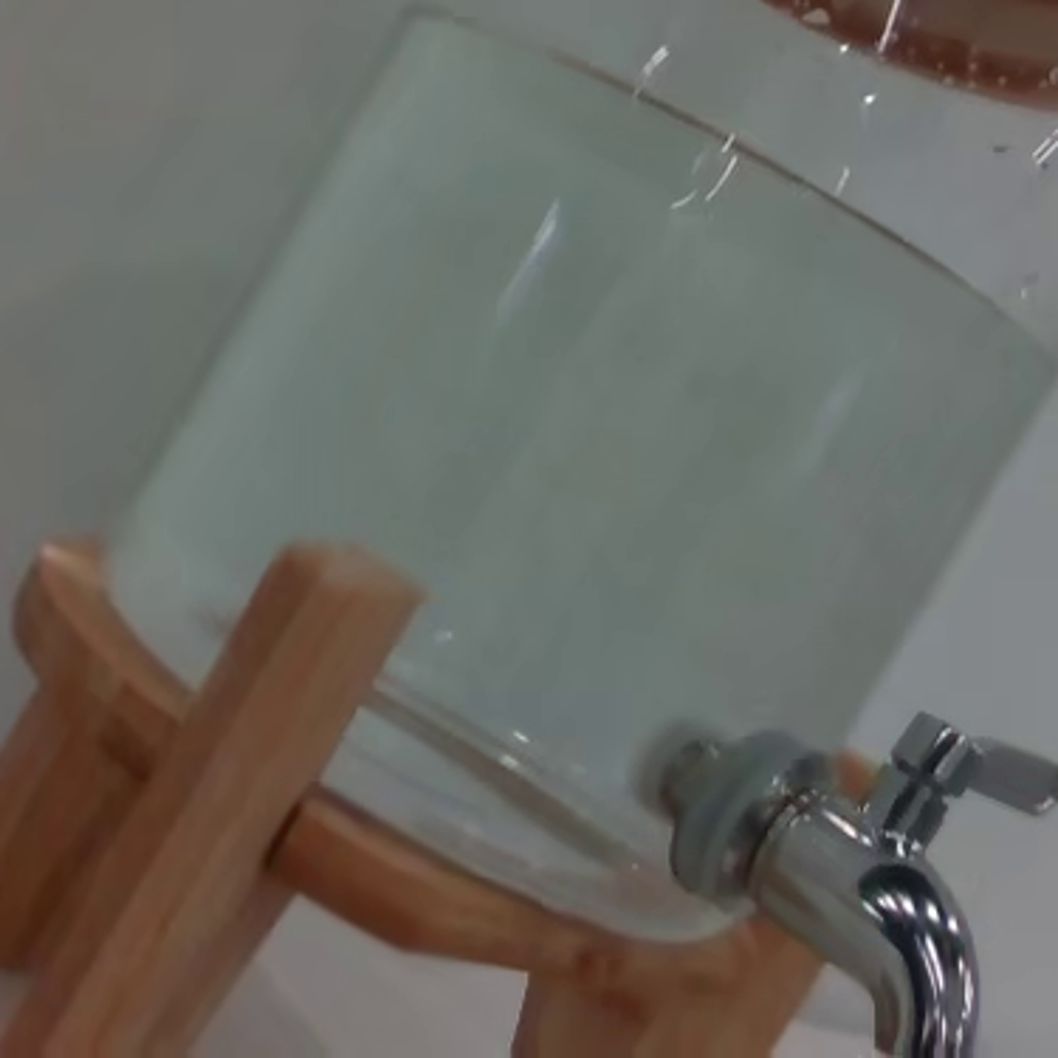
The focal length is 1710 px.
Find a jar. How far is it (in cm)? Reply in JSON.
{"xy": [723, 213], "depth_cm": 27.9}
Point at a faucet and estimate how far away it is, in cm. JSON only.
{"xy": [768, 833], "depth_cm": 28.7}
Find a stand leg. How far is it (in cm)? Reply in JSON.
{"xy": [173, 918], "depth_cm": 25.1}
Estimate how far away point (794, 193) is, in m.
0.279
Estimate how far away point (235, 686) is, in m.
0.247
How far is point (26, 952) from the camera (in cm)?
39.1
